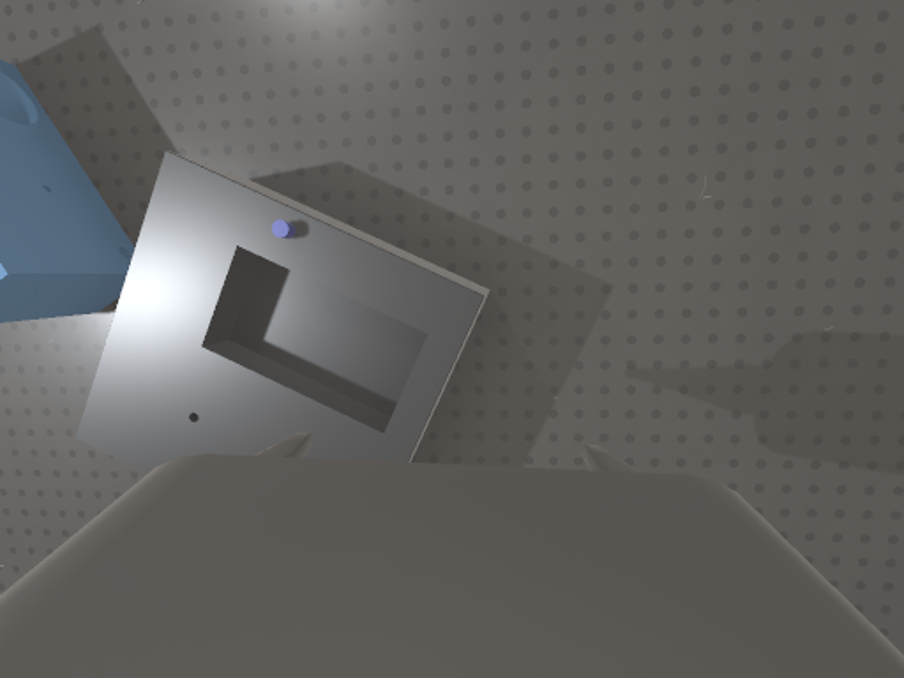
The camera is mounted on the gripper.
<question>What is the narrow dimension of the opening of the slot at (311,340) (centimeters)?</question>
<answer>4.8 cm</answer>
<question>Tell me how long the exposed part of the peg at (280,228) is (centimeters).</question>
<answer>0.7 cm</answer>
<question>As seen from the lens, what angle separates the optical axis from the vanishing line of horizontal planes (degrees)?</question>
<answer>80°</answer>
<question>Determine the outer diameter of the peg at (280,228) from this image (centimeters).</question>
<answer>0.7 cm</answer>
